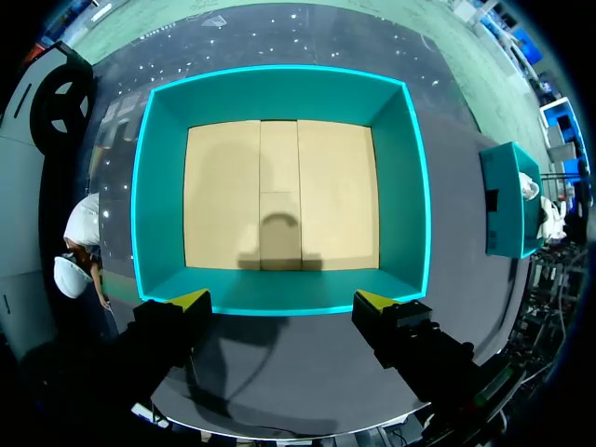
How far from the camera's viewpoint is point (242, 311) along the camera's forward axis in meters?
0.191

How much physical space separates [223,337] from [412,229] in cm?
38.2

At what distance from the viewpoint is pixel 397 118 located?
233 mm

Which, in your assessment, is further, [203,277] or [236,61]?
[236,61]

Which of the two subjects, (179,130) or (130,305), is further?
(130,305)

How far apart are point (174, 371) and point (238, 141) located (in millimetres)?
556

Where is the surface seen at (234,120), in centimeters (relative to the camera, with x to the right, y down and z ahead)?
(-10.3, -18.6, 31.4)

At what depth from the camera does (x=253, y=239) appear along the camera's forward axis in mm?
324

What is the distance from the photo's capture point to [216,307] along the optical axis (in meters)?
0.190

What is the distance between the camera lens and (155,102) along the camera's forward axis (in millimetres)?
193

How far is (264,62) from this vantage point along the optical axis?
31.9cm

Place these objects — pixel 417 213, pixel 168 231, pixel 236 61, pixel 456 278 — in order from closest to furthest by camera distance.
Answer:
1. pixel 417 213
2. pixel 168 231
3. pixel 236 61
4. pixel 456 278

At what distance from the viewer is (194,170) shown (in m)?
0.319

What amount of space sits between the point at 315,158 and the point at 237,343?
1.245 ft

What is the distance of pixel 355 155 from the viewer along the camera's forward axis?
32.8cm

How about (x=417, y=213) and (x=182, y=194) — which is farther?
(x=182, y=194)

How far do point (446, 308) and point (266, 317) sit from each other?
0.440 metres

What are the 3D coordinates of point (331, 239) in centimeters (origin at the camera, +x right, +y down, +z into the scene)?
(6.9, 2.8, 32.8)

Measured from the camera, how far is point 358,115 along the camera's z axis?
296 mm

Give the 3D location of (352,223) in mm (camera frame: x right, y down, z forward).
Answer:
(106, 0, 330)

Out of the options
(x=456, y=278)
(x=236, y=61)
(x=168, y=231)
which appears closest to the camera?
(x=168, y=231)

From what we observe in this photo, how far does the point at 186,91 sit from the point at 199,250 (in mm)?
265

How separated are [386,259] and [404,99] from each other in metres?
0.258
